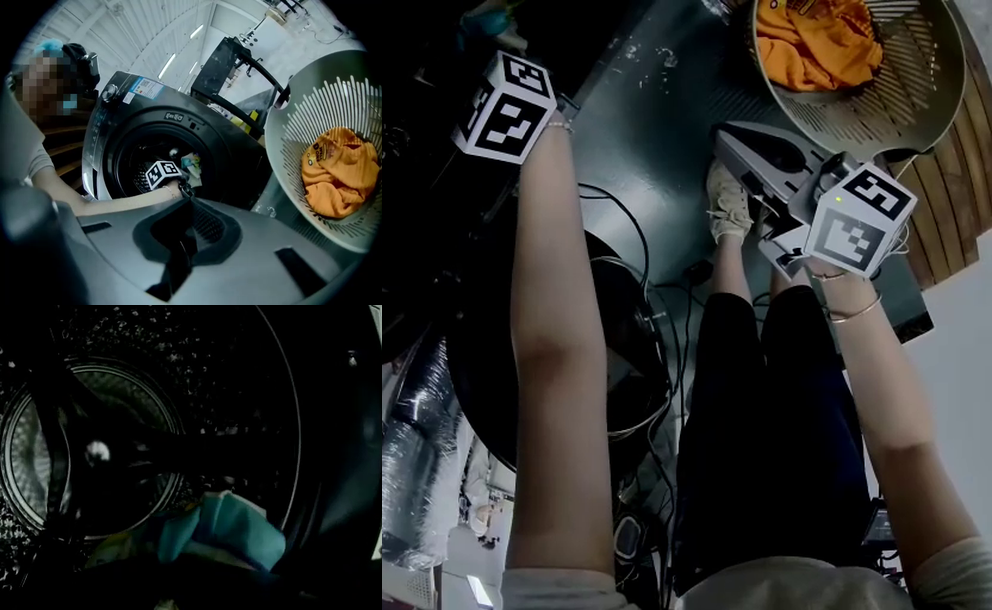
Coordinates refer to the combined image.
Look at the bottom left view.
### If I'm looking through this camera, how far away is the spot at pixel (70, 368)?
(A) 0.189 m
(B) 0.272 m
B

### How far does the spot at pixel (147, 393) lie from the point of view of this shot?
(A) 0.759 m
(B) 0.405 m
B

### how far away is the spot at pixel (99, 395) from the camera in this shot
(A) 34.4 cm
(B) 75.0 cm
A

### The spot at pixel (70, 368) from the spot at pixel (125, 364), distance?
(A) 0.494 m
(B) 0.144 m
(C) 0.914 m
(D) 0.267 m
B

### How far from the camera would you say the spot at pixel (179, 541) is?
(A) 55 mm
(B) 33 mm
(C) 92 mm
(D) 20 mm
C

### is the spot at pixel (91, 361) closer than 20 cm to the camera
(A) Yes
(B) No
B

